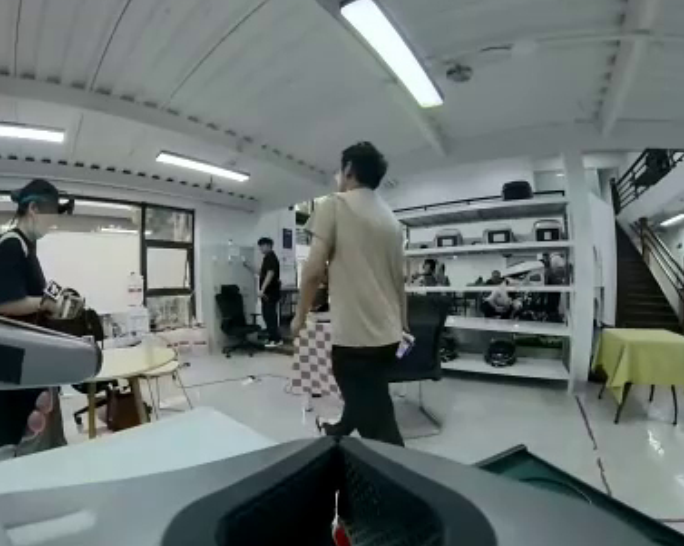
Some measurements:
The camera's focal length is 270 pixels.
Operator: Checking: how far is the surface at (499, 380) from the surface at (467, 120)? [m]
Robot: around 2.934m
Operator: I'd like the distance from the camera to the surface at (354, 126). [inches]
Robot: around 122.9in
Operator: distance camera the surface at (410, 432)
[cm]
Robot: around 173.2cm
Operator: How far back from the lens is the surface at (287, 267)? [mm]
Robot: around 5986mm
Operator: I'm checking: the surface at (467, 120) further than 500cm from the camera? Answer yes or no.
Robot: no
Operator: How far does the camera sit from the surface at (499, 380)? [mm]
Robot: around 2610mm
